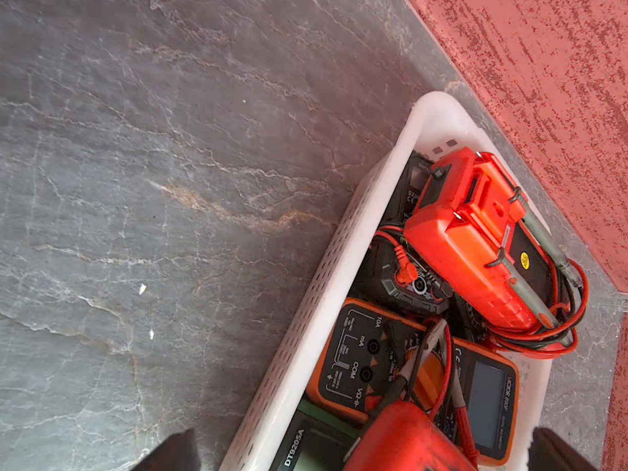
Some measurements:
Prompt: State the lateral offset of the orange meter at (350,354) with respect to the gripper tips.
Response: Left: 0.7 cm.

Prompt: State the lateral offset of the white perforated basket at (314,314) with respect to the gripper tips.
Response: Left: 2.5 cm.

Prompt: I need the approach-axis distance from the fingertips to the orange meter at (350,354).
Response: About 12.5 cm.

Prompt: In the direction the gripper is pointing, how far off is the white perforated basket at (314,314)?
Response: About 9.1 cm.

